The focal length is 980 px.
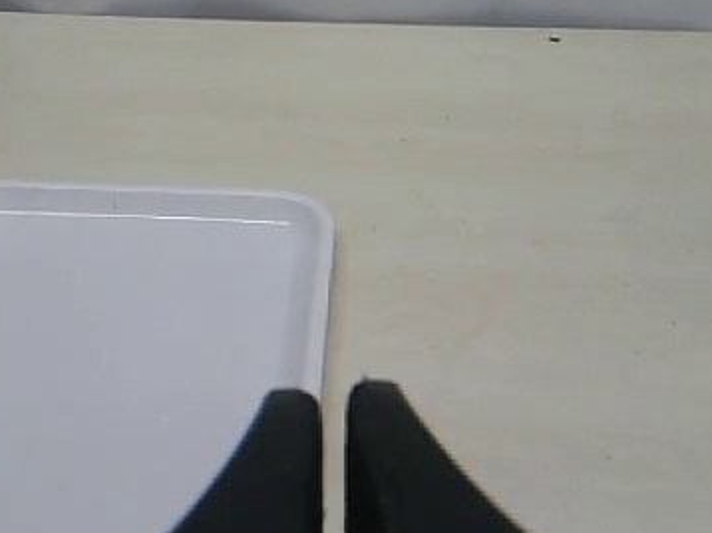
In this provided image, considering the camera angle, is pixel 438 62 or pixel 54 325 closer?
pixel 54 325

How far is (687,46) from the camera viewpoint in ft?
2.251

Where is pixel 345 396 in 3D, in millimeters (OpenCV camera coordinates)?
(-5, 53, 401)

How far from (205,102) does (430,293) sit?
0.752 ft

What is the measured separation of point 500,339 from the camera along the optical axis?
43.3 cm

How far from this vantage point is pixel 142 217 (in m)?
0.495

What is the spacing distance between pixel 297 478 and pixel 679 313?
1.275ft

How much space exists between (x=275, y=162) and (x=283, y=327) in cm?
14.7

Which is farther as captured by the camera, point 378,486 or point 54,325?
point 54,325

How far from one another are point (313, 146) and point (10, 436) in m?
0.257

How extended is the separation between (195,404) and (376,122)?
0.256 meters

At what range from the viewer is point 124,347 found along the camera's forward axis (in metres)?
0.417

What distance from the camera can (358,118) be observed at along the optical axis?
595 mm

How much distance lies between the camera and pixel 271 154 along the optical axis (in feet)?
1.827

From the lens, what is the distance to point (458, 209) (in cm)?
51.4

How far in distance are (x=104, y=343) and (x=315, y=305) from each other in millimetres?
93

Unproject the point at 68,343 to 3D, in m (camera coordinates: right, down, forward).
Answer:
(-0.124, 0.033, 0.418)

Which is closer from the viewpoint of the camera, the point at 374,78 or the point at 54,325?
the point at 54,325

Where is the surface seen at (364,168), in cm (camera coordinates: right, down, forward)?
(0.5, -5.5, 54.7)

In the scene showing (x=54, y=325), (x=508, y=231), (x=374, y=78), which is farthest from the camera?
(x=374, y=78)

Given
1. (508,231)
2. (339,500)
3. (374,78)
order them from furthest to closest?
1. (374,78)
2. (508,231)
3. (339,500)

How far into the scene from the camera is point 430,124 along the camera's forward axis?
1.934 ft

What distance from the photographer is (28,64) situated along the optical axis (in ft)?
2.118
